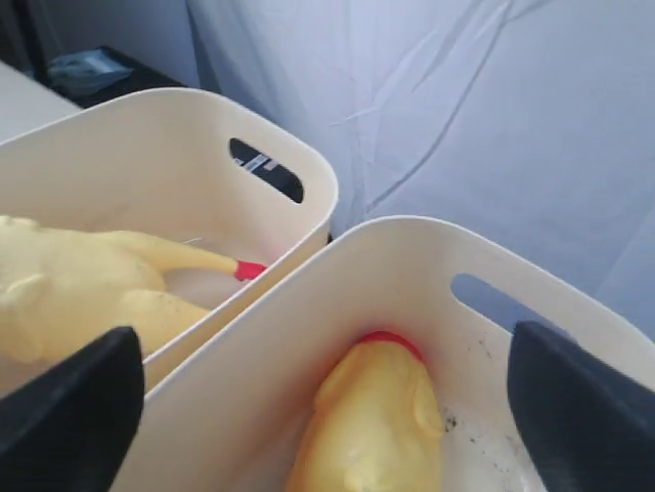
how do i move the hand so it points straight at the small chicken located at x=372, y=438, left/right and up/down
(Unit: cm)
Right: 2.2 cm; down: 10.9 cm.
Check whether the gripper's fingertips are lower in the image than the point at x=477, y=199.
Yes.
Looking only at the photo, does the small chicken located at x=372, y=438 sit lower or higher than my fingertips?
Lower.
